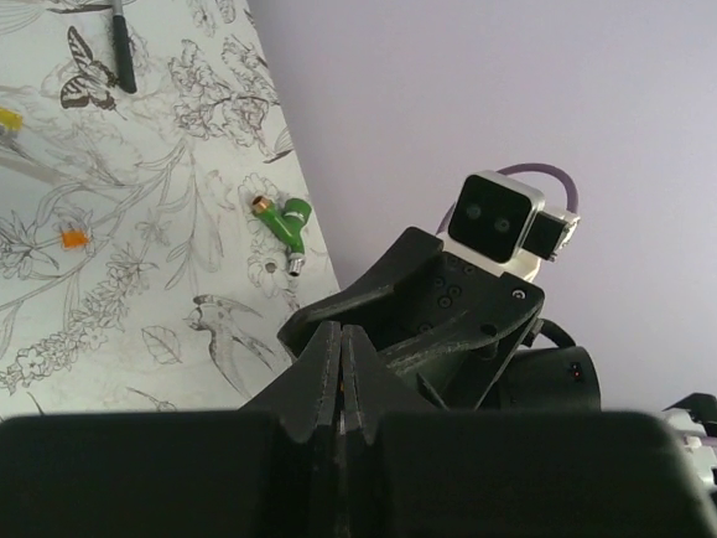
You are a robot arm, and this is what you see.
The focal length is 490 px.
What depth would a depth sensor at the camera report for point [240, 386]? 20 in
What depth does the camera see point [151, 60] at? 21 in
Point [102, 212] or point [575, 139], which one's closer? point [102, 212]
What is the distance between the camera and point [192, 259]? 19 in
Can you tell how far point [126, 17] is from the camera? 20 in
How far off is point [554, 309] from whoever took this picture? 29 in
